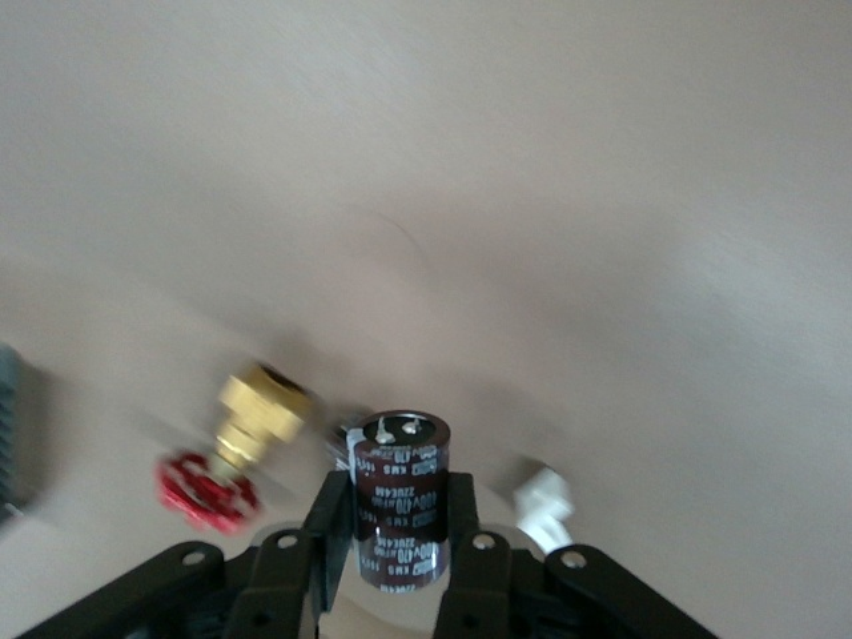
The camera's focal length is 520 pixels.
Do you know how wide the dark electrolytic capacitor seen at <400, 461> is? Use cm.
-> 2.7 cm.
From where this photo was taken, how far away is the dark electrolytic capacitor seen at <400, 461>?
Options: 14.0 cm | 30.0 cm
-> 14.0 cm
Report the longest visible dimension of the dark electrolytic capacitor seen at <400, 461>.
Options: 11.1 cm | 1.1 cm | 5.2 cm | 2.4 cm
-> 5.2 cm
